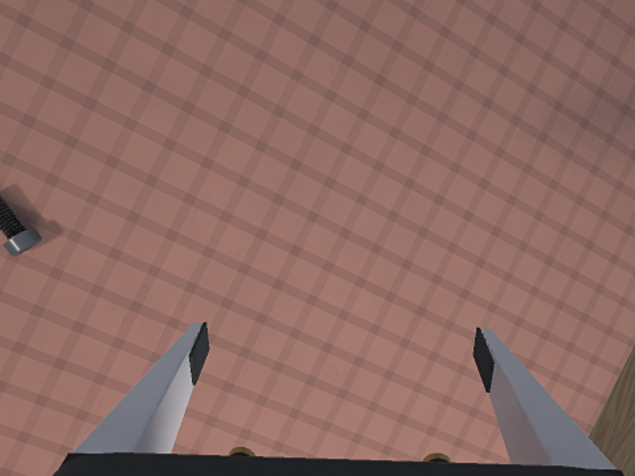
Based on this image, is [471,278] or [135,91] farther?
[471,278]

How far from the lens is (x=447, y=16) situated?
0.46m

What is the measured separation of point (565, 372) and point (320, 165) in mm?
328

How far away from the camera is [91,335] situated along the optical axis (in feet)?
1.40

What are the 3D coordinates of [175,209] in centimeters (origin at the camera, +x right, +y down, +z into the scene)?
(-11.7, -2.3, 43.0)

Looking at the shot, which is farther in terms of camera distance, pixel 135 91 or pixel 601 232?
pixel 601 232

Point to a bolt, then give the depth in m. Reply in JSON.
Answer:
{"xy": [8, 224], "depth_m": 0.387}

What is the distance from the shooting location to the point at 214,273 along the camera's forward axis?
443mm

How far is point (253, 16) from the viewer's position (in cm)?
42.7

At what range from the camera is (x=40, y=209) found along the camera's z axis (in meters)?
0.41

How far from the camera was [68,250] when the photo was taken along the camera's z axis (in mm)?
416

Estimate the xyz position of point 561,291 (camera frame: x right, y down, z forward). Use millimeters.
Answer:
(242, 53, 518)

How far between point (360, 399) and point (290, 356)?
80 mm

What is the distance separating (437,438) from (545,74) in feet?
1.19

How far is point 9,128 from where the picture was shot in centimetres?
39.8

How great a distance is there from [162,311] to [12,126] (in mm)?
183

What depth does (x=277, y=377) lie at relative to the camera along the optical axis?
46.5 centimetres
